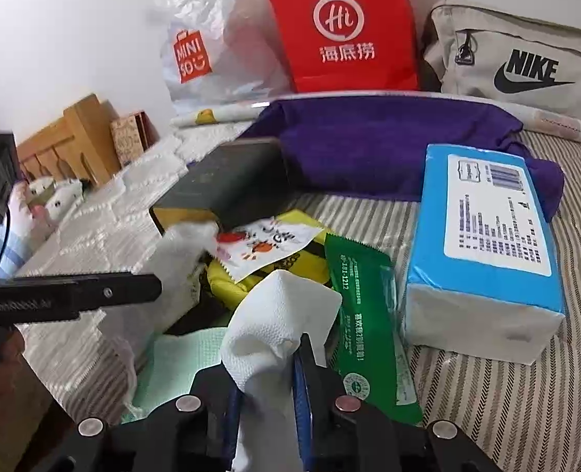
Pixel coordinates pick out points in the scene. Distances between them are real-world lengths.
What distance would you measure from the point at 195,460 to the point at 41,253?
1.614 feet

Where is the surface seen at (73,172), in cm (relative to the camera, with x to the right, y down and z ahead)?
(-92.2, -29.5, 111.6)

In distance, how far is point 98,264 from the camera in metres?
0.318

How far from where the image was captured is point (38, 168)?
1.208m

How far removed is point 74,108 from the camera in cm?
79.0

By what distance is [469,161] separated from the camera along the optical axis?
210 millimetres

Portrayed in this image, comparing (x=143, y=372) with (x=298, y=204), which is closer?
(x=143, y=372)

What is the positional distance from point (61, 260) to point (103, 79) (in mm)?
784

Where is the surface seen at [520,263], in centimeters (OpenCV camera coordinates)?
(12.0, 1.1, 13.3)

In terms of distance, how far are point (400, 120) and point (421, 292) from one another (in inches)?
13.36

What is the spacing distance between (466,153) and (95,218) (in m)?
0.476

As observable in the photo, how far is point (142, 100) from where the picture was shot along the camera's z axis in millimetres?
837

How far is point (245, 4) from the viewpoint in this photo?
1.533 feet

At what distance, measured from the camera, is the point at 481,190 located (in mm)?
182

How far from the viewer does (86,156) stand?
943 millimetres

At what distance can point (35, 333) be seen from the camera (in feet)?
0.828

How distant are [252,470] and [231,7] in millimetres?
615

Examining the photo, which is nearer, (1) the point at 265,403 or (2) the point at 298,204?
(1) the point at 265,403

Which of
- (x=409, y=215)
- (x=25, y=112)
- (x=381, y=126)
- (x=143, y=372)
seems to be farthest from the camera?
(x=25, y=112)

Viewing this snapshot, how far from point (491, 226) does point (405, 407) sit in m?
0.111

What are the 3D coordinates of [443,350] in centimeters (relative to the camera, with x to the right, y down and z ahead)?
(9.5, 6.8, 16.9)

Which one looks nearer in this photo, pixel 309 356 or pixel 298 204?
pixel 309 356

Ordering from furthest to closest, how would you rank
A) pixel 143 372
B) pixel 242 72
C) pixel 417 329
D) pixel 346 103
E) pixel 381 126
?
pixel 242 72 → pixel 346 103 → pixel 381 126 → pixel 143 372 → pixel 417 329
